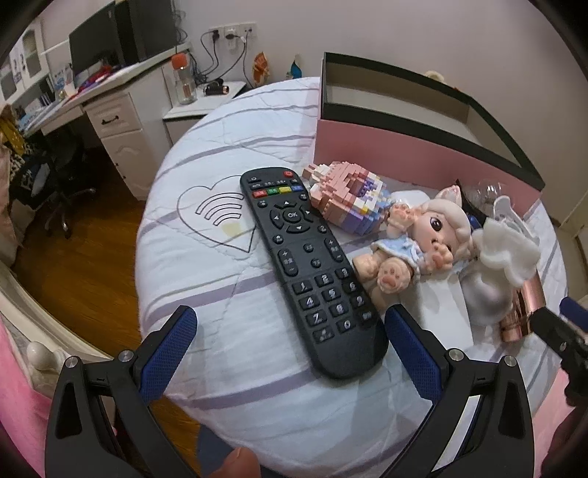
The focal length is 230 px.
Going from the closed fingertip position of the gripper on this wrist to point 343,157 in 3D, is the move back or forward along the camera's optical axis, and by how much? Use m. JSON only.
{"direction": "forward", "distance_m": 0.040}

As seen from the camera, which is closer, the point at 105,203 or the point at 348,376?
the point at 348,376

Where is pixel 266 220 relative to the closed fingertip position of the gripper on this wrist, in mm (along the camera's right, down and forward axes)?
(-13, -48, 6)

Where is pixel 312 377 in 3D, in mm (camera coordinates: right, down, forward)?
(12, 68, 100)

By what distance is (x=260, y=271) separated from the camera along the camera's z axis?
13.0cm

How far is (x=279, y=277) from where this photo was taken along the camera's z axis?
122 mm

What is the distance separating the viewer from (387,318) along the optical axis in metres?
0.103

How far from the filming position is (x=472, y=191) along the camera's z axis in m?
0.157

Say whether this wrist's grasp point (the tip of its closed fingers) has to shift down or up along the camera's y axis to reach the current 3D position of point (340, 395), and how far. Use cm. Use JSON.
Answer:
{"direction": "down", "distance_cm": 4.3}

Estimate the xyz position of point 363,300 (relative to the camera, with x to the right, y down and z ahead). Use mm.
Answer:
(39, 30, 110)

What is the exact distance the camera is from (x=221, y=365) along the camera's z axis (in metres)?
0.102

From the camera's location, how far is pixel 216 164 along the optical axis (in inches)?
7.02

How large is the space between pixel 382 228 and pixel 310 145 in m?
0.105

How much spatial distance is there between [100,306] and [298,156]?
3.781ft

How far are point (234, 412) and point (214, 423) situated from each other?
0.058ft

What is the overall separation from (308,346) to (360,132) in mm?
146

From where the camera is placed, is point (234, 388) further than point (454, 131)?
No

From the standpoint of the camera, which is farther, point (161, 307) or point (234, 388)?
point (161, 307)

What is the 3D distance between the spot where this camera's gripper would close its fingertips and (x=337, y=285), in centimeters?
3.3

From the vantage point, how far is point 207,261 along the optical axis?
13.3 cm

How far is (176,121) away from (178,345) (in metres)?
1.030

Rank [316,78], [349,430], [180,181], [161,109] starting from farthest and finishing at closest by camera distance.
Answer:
[161,109] > [316,78] > [180,181] > [349,430]

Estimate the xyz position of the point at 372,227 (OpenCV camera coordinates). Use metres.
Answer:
(0.054, -0.009, 0.138)

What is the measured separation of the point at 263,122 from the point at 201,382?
23.5 cm

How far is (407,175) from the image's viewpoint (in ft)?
0.562

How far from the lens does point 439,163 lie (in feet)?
0.500

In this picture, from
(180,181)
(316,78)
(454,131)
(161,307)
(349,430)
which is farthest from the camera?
(316,78)
